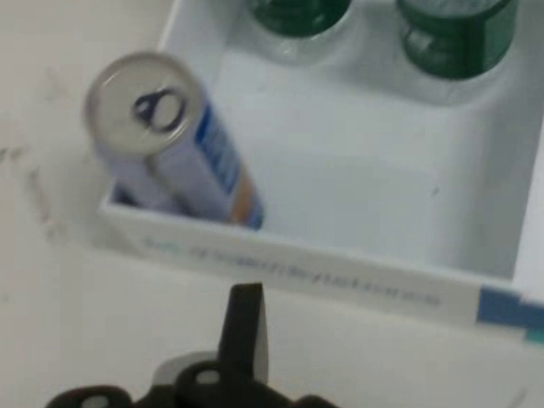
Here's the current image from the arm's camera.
Q1. Please tell me whether the can at (169,153) or the surface at (0,93) is farther from the camera.
A1. the surface at (0,93)

Q2. how far away is the surface at (534,308) from the camera in this shot
(in centimetres)
A2. 37.3 cm

Q3. At what distance from the camera does the surface at (114,197) appear in centimetres?
A3. 40.9 cm

Q4. Tell me how far into the scene the surface at (132,89) sits, measured from the camera. (in centimetres)
A4. 36.2 cm

Q5. The box at (506,217) closer than 70 cm to the lens? Write 1 for yes and 0 for no.
A5. 1

Q6. Camera distance of the surface at (46,199) in centimetres?
A6. 50.8 cm

Q7. I want to know how far the surface at (487,3) is from the camera. (in centimetres)
A7. 38.9 cm

